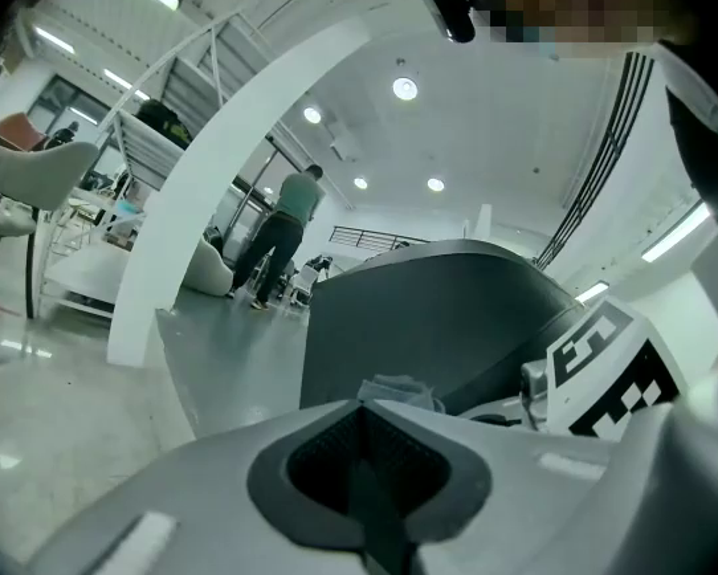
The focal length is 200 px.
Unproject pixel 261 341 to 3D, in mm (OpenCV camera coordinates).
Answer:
(-536, 291, 1010)

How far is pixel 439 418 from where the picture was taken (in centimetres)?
8.3

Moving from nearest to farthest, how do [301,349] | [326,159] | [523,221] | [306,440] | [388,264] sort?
[306,440] < [388,264] < [301,349] < [523,221] < [326,159]

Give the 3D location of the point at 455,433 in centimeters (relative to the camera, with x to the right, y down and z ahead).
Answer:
(4.0, 6.0, 6.6)

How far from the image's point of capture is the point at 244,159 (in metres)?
0.783

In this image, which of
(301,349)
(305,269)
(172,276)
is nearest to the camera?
(172,276)

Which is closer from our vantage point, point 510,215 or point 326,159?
point 510,215

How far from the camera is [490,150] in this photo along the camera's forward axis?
4.028 meters

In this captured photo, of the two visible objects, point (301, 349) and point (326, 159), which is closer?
point (301, 349)

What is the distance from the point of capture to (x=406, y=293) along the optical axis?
32.0cm

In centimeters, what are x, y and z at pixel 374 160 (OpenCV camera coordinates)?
(49.2, -411.4, 594.4)

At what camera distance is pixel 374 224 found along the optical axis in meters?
7.396

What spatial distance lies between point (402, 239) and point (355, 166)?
9.827ft

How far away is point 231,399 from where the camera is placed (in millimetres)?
426

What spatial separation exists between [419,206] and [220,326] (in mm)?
7272

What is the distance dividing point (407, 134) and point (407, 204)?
8.492 feet

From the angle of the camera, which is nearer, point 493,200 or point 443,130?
point 443,130

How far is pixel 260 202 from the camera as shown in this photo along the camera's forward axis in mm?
5838

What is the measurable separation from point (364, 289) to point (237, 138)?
96.2 centimetres

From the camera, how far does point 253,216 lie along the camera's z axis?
5.810m

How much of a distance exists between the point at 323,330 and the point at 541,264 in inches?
228.88

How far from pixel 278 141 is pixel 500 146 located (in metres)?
6.244

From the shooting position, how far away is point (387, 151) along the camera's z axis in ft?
17.928
